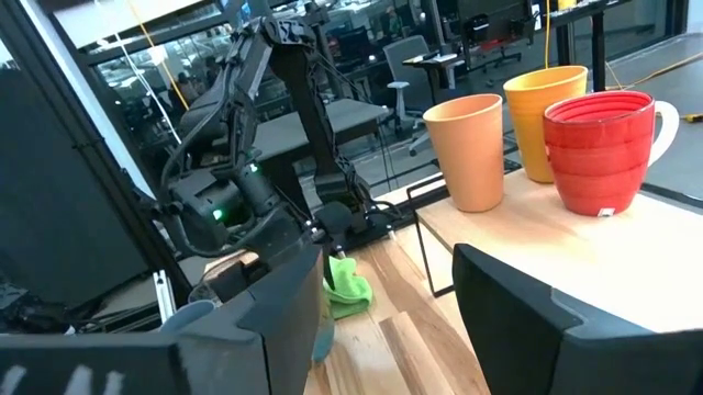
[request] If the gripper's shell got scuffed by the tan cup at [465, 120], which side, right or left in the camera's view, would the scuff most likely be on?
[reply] right
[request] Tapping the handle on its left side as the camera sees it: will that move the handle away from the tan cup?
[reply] yes
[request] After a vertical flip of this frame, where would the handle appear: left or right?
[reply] right
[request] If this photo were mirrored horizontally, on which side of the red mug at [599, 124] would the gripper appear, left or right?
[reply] right
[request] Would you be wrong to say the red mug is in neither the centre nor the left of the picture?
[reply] no
